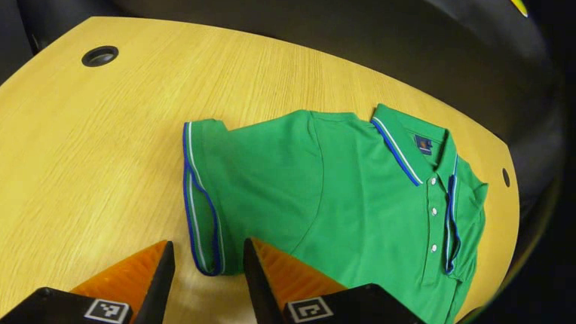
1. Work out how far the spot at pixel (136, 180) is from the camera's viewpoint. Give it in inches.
roughly 6.0 inches
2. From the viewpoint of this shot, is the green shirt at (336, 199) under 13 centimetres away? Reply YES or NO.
NO
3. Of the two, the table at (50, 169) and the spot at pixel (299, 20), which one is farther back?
the spot at pixel (299, 20)
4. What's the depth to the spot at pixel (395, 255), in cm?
roughly 19.0 centimetres
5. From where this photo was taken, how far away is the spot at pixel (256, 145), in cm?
roughly 20.8 centimetres
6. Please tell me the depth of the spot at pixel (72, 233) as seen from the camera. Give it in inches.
roughly 4.5 inches
